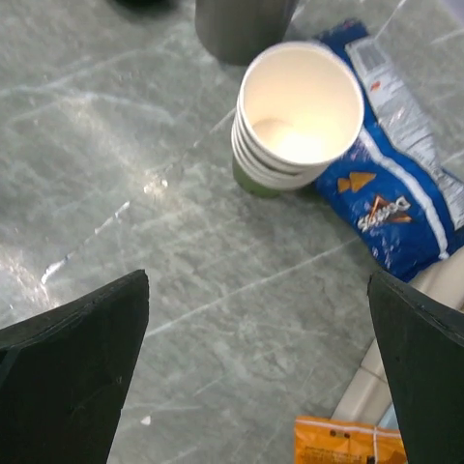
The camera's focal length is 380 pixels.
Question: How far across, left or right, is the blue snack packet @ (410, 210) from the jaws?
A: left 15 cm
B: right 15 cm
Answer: B

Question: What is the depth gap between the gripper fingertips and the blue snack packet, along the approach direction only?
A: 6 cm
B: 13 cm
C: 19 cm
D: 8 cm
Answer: C

